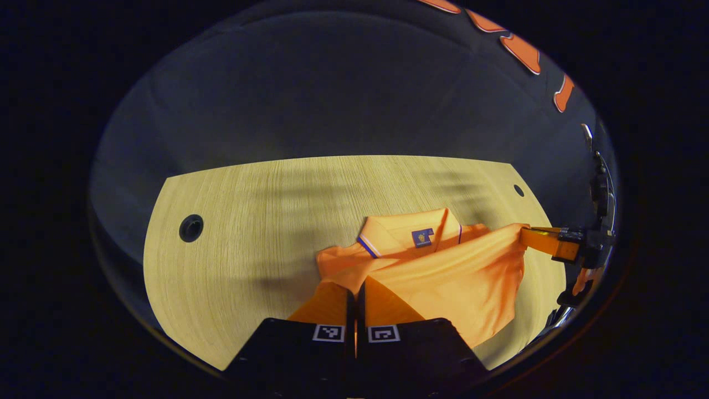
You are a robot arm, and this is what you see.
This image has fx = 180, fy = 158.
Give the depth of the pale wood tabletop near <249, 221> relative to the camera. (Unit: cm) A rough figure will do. 23 centimeters
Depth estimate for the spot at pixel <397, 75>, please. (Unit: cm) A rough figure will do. 18 centimeters
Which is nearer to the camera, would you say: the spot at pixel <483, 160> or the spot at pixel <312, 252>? the spot at pixel <312, 252>
